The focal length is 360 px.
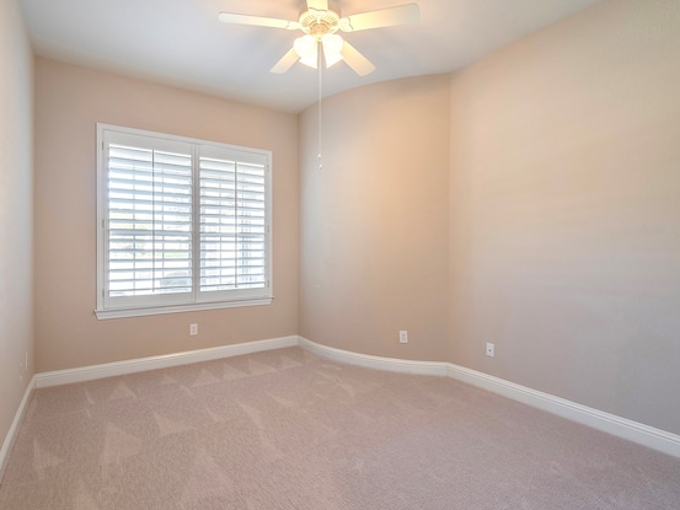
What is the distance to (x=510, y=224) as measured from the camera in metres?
3.06

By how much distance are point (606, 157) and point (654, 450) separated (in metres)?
1.87

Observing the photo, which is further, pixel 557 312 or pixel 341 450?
pixel 557 312

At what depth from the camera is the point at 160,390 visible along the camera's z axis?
3048 mm

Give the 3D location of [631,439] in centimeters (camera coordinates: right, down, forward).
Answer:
(187, 119, 239)

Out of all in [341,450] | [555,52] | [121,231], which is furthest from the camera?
[121,231]

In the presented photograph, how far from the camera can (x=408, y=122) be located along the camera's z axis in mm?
3571

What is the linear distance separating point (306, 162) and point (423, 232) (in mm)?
1728

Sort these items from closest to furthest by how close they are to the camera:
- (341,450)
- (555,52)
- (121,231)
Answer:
(341,450)
(555,52)
(121,231)

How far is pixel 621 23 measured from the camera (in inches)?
95.8

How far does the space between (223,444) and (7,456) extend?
1.21 meters

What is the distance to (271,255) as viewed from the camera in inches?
170

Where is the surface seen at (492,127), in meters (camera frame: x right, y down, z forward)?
(1.31, -1.10, 3.17)

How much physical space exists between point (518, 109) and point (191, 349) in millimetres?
3828

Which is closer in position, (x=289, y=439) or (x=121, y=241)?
(x=289, y=439)

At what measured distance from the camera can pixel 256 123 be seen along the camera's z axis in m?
4.20

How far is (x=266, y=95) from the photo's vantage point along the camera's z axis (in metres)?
3.89

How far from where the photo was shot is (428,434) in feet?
7.91

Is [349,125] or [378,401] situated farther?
[349,125]

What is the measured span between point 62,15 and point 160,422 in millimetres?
2994

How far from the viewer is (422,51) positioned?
3070mm

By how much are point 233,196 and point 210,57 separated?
140 centimetres

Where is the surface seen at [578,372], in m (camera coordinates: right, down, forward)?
(1.70, 0.84, 2.64)
